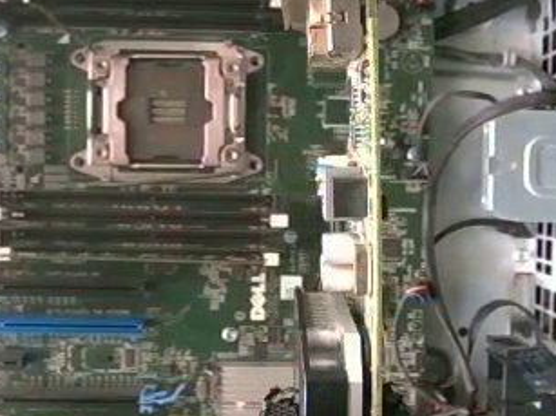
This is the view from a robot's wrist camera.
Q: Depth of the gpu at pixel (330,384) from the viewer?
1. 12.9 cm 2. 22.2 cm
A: 1
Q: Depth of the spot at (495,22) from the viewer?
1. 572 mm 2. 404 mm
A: 2
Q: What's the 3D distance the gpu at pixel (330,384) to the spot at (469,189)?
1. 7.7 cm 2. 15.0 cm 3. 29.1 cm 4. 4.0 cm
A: 3
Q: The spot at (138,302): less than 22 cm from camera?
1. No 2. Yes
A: 1
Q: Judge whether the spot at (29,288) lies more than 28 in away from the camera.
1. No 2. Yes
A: 1
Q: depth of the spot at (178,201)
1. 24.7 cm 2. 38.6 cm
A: 2
